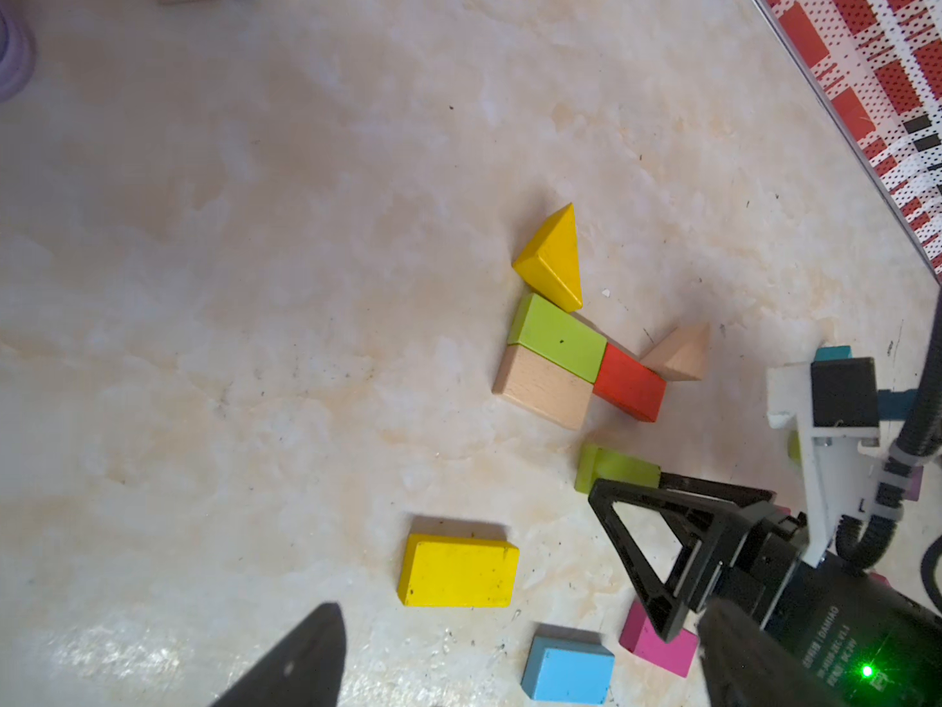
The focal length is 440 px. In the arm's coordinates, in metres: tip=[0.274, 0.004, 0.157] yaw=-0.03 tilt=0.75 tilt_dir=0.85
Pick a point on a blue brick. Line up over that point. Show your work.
Blue brick: at (569, 669)
Where the gripper would land: (376, 510)
Gap right in the picture ≈ 0.114 m
Gap up in the picture ≈ -0.097 m
Picture right, in the arm's axes = (cos(yaw), sin(yaw)) = (cos(-0.03), sin(-0.03)) = (1.000, -0.030)
Picture up, in the arm's axes = (-sin(yaw), cos(yaw)) = (0.030, 1.000)
Move = gap right × picture right + gap up × picture up = 0.114 × (1.000, -0.030) + (-0.097) × (0.030, 1.000) = (0.111, -0.100) m
New position = tip + move = (0.274, 0.004) + (0.111, -0.100) = (0.385, -0.096) m
Distance to move = √(0.111² + (-0.100)²) = 0.149 m
Already lined up (within 0.02 m)? 0.149 ≥ 0.02, so no
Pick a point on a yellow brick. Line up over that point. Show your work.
Yellow brick: at (458, 572)
Where the gripper would land: (376, 510)
Gap right in the picture ≈ 0.040 m
Gap up in the picture ≈ -0.031 m
Picture right, in the arm's axes = (cos(yaw), sin(yaw)) = (cos(-0.03), sin(-0.03)) = (1.000, -0.030)
Picture up, in the arm's axes = (-sin(yaw), cos(yaw)) = (0.030, 1.000)
Move = gap right × picture right + gap up × picture up = 0.040 × (1.000, -0.030) + (-0.031) × (0.030, 1.000) = (0.039, -0.032) m
New position = tip + move = (0.274, 0.004) + (0.039, -0.032) = (0.313, -0.028) m
Distance to move = √(0.039² + (-0.032)²) = 0.050 m
Already lined up (within 0.02 m)? 0.050 ≥ 0.02, so no
